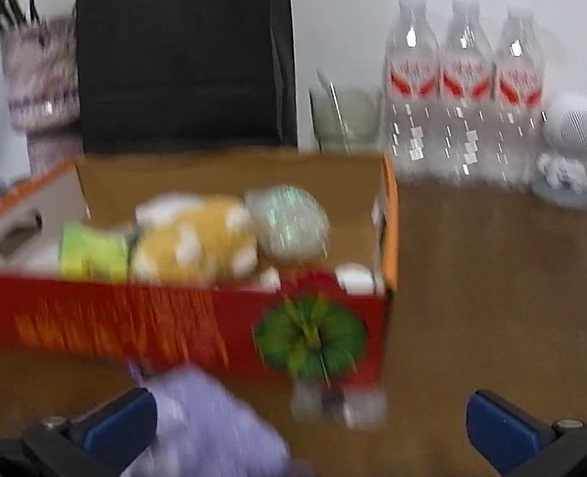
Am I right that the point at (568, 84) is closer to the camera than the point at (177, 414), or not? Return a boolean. false
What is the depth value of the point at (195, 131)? approx. 52 centimetres
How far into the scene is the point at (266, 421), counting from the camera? approx. 24 centimetres
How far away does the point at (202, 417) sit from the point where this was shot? approx. 22 centimetres
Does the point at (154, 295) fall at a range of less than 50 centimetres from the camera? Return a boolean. true
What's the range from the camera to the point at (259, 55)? approx. 47 centimetres
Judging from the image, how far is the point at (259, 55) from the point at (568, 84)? approx. 38 centimetres
